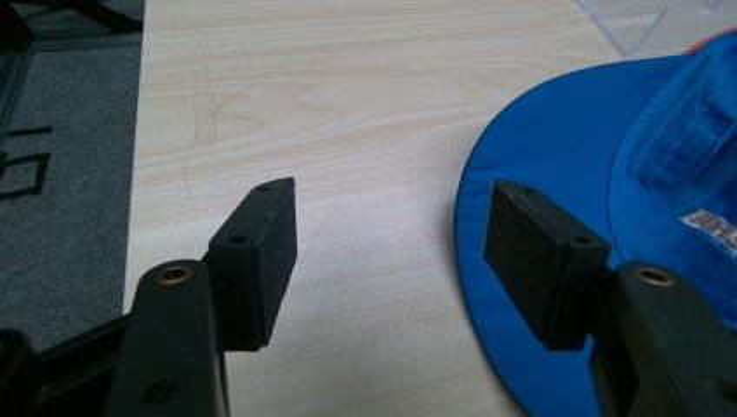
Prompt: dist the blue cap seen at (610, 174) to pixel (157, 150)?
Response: Approximately 20.6 cm

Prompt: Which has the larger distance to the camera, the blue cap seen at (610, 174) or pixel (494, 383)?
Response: The blue cap seen at (610, 174)

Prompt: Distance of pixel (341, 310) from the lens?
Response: Approximately 14.5 cm

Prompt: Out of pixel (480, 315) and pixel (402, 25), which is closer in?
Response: Pixel (480, 315)

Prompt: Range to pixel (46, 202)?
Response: Approximately 85.9 cm

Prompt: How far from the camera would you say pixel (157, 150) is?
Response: Approximately 17.7 cm

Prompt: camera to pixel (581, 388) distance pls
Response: Approximately 13.3 cm

